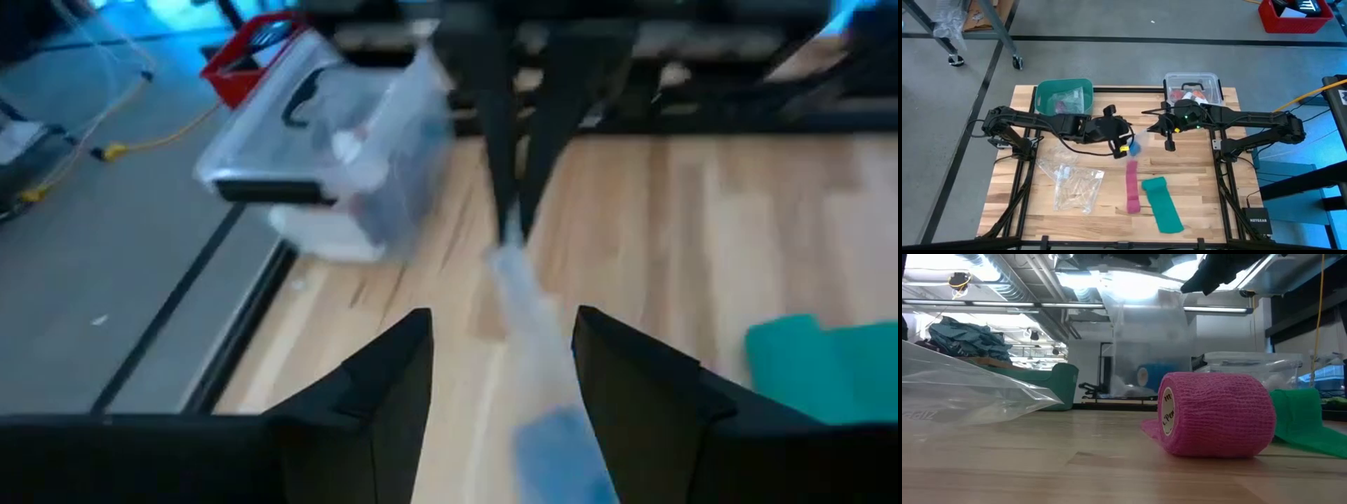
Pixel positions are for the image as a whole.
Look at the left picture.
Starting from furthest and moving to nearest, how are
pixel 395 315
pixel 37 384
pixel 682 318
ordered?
pixel 37 384
pixel 395 315
pixel 682 318

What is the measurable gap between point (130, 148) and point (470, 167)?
2680mm

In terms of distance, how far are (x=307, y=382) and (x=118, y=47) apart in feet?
13.685

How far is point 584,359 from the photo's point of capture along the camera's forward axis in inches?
3.77

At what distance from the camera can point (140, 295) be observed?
1.741 meters

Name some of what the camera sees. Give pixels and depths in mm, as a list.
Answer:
- blue roll [564,451]: 347 mm

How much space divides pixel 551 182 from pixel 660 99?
154mm

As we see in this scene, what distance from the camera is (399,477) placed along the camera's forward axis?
73 mm

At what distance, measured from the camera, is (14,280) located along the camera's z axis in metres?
1.972

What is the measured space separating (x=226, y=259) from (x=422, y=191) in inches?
59.64

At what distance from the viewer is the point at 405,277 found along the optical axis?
1.618 ft

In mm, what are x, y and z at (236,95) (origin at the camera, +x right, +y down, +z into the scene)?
(-1148, -860, 2387)

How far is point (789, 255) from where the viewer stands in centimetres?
39.9

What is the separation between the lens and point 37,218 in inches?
88.93

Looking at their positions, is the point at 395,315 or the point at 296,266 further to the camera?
the point at 296,266

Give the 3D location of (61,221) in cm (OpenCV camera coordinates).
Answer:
(-192.1, -17.7, 219.8)

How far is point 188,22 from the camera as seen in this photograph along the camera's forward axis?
332.5cm

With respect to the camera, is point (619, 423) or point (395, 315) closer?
point (619, 423)
